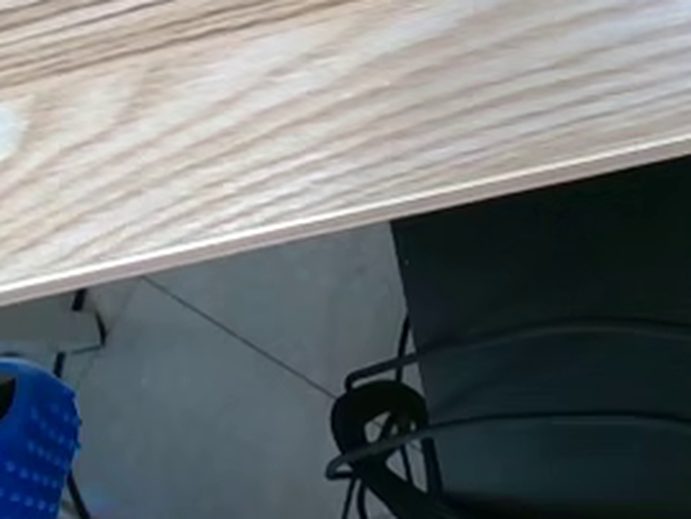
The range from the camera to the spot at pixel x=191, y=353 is 34.9 inches.
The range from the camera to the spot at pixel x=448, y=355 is 15.4 inches.
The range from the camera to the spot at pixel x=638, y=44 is 6.7 inches.
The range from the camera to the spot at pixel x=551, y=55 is 6.8 inches.
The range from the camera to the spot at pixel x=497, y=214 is 15.5 inches.
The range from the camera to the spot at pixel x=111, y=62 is 7.3 inches.
